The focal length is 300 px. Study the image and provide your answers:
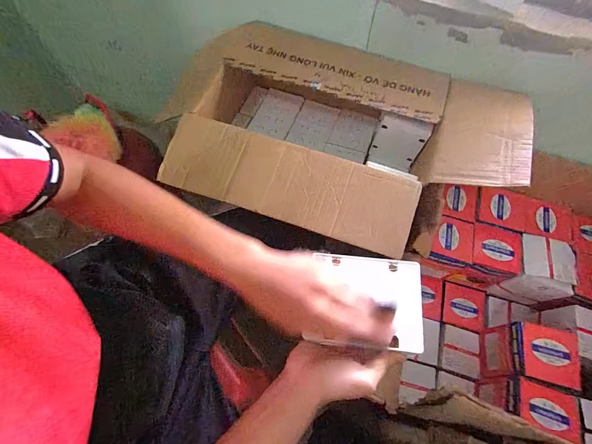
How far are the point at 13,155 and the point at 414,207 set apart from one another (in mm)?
520

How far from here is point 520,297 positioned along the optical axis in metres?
0.879

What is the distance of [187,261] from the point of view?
0.355 m

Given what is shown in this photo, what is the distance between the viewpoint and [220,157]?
572 mm

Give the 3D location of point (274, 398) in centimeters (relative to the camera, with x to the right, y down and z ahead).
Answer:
(-2.2, 18.7, 32.4)

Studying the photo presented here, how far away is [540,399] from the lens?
65.7 cm

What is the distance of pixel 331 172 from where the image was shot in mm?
543

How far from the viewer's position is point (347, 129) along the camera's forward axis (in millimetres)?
814

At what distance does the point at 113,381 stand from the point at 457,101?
78.1 cm

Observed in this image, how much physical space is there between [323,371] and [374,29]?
2.187 ft

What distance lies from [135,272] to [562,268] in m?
0.976

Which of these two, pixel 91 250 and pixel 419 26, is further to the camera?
pixel 419 26

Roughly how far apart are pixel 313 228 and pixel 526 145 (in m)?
0.383

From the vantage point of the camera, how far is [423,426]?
703 millimetres

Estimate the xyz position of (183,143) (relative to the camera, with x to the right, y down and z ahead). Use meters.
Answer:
(-0.213, -0.148, 0.578)

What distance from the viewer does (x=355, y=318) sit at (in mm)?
318

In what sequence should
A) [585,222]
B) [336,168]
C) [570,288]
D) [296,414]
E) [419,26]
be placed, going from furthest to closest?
[585,222] > [570,288] > [419,26] > [336,168] > [296,414]

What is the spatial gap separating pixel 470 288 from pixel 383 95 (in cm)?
65.5

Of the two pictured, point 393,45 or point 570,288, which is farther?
point 570,288

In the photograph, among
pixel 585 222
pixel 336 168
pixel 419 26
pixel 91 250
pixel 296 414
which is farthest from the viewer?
pixel 585 222

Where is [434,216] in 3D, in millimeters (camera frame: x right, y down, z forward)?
(313, -12, 682)

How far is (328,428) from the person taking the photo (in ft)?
2.522

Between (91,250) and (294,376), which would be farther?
(91,250)
